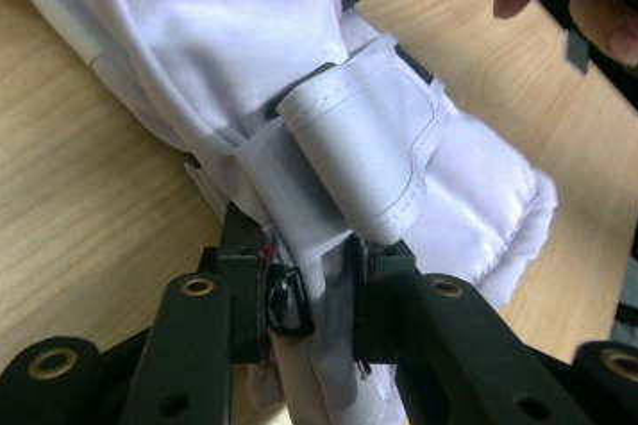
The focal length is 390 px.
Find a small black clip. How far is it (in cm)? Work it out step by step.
Pixel: (285, 284)
Edge pixels: (276, 265), (293, 335)
Size in pixels = √((293 − 276)² + (335 − 265)²) = 72 px
True size ≈ 1.6 cm
Distance from the camera = focal length × true size ÷ size in pixels = 390 × 1.6 ÷ 72 = 8.7 cm
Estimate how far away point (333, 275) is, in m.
0.088
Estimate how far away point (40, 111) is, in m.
0.124
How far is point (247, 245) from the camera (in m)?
0.081
